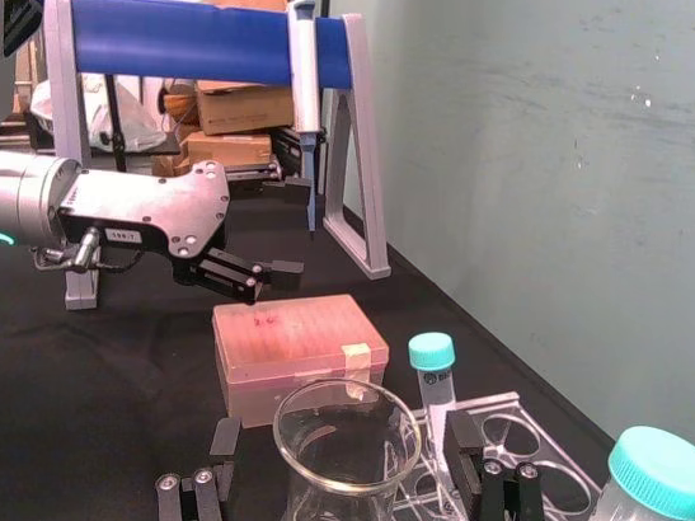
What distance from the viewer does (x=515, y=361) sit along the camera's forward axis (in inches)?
18.10

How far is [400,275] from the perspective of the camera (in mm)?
590

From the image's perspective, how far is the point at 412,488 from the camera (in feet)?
0.997

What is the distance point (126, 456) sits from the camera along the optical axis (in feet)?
1.017

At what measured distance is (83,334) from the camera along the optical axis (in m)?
0.416

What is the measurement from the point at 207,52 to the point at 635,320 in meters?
0.694

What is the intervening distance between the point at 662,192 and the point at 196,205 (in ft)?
2.173

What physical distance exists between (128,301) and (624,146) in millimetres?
703

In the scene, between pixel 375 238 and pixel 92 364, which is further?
pixel 375 238

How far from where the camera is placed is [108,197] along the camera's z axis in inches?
11.52

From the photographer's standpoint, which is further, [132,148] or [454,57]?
[132,148]

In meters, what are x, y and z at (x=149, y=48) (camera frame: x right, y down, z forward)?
(-0.174, -0.186, 0.427)

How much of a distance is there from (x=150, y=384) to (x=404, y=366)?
20.8cm

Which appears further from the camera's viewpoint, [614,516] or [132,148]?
[132,148]

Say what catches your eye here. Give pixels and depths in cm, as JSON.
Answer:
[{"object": "grey pipette stand", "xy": [193, 40], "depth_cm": 43.8}]

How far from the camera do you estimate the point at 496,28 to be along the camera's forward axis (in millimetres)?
963

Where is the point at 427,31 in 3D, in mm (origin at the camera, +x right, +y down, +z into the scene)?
(186, -535, 1169)

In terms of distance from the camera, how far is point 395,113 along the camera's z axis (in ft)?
4.398
